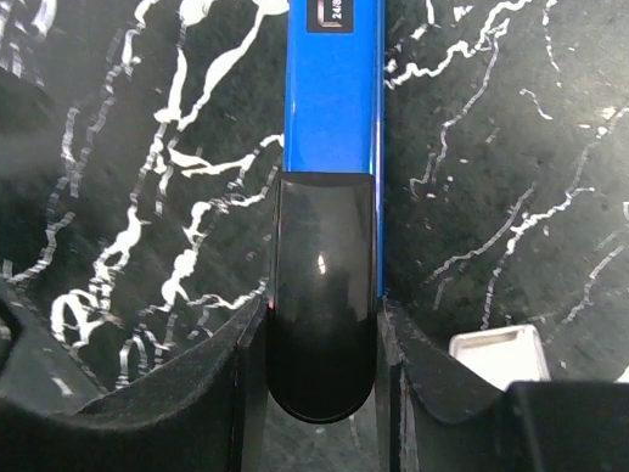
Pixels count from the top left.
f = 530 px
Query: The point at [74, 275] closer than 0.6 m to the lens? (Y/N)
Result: Y
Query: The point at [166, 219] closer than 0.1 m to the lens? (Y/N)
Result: N
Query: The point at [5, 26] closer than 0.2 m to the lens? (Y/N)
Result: N
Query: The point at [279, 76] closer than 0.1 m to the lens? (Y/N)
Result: N
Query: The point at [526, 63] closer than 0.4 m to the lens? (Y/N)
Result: Y
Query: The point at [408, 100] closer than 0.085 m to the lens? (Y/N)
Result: N
